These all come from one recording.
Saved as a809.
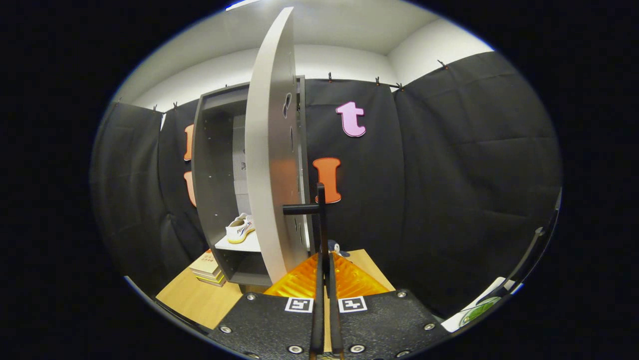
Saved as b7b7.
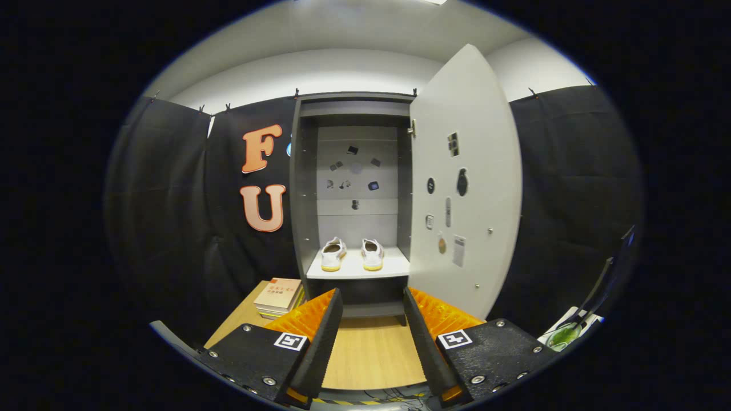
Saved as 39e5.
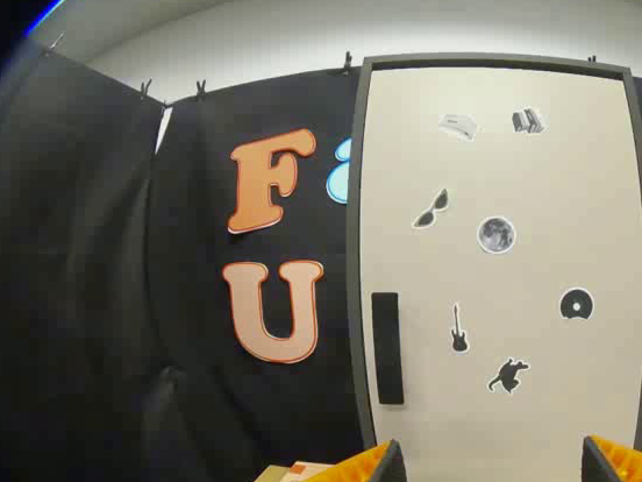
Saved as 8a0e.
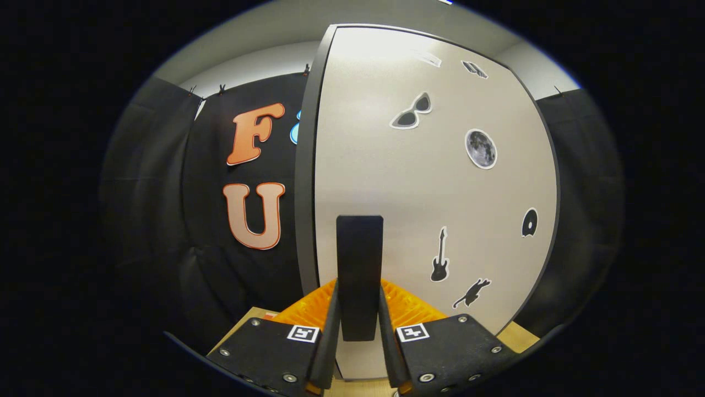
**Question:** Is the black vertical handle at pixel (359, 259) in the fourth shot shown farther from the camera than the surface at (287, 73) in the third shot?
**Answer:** no

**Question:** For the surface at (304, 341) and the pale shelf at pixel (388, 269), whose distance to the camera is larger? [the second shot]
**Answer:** the pale shelf at pixel (388, 269)

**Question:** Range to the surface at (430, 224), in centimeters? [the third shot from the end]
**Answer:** 40.5 cm

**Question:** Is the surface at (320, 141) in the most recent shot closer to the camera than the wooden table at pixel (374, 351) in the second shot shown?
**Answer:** yes

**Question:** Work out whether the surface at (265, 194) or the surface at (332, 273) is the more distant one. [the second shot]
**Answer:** the surface at (265, 194)

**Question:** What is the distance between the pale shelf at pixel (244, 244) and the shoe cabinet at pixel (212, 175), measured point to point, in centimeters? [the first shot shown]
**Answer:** 31.0 cm

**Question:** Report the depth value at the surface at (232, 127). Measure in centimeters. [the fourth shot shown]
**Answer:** 61.7 cm

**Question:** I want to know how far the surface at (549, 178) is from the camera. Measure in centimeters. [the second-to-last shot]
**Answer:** 36.2 cm

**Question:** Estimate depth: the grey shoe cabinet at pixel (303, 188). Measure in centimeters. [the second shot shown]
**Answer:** 54.4 cm

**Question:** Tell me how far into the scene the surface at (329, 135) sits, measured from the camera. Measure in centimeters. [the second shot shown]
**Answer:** 74.1 cm

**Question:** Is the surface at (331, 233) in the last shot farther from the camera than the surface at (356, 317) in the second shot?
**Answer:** no

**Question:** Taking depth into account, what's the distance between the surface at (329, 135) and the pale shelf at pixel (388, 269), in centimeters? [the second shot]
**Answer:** 66.5 cm

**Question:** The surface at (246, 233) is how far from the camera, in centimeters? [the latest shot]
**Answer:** 65.3 cm

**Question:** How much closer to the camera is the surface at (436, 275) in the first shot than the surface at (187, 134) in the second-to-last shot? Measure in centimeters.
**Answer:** 51.2 cm

